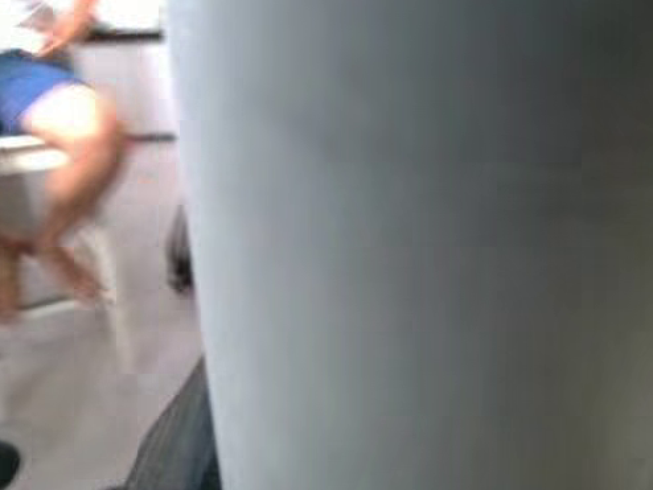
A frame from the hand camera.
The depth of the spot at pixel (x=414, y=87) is 0.034m.
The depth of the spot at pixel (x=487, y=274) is 0.040m.
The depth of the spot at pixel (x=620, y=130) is 0.036m.
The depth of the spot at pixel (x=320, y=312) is 0.044m.
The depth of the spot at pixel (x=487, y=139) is 0.035m.
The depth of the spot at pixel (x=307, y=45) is 0.035m.
